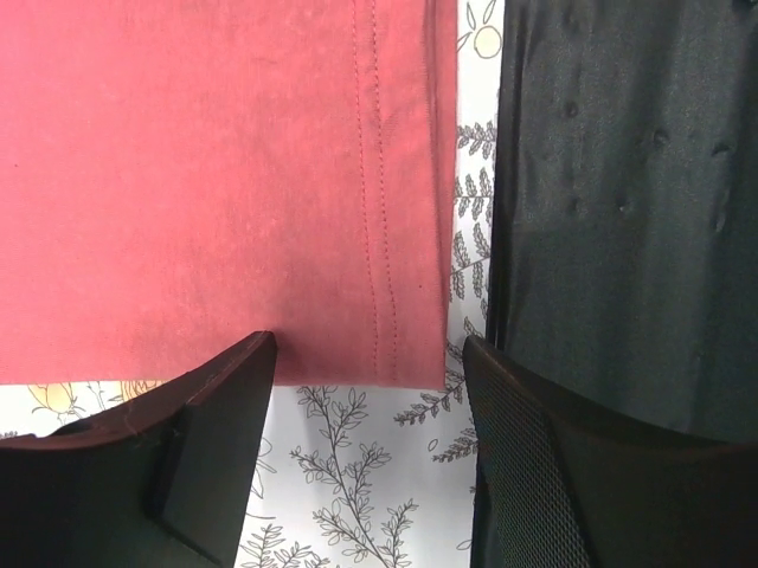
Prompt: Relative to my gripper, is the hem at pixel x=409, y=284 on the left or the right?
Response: Hmm, right.

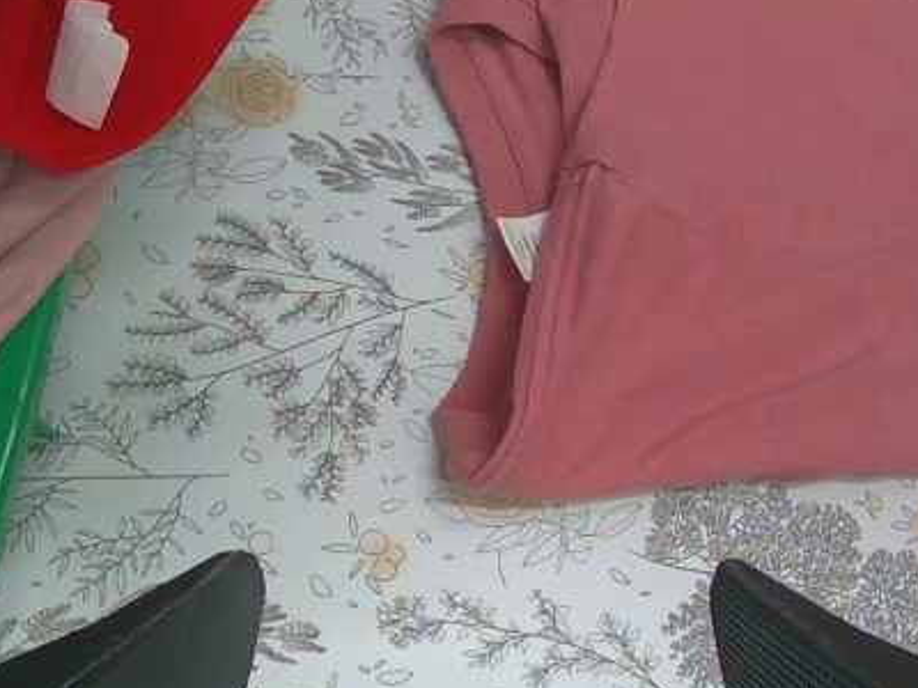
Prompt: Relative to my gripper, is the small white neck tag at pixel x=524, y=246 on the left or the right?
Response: Hmm, right.

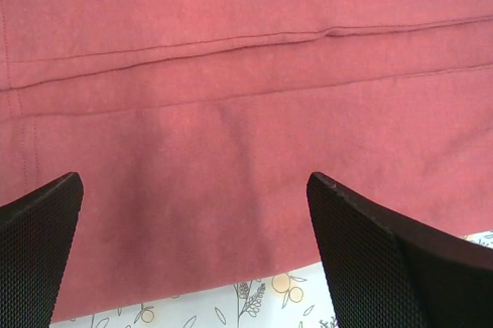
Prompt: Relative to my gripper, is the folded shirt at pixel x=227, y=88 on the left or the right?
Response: Hmm, right.

